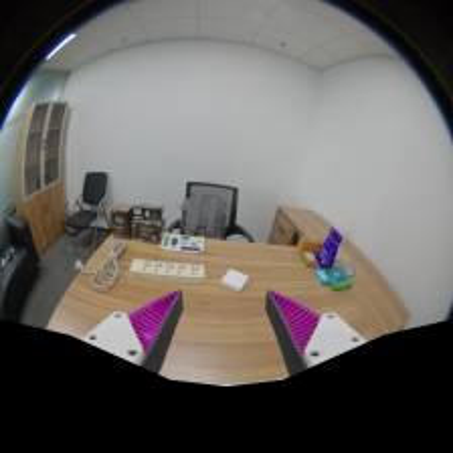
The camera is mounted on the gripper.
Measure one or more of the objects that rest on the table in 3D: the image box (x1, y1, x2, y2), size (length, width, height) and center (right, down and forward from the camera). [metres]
1. white power strip: [129, 259, 206, 283]; [0.270, 0.069, 0.035]; [-0.206, 0.162, 0.579] m
2. white square box: [220, 269, 249, 291]; [0.076, 0.074, 0.028]; [0.029, 0.195, 0.608] m

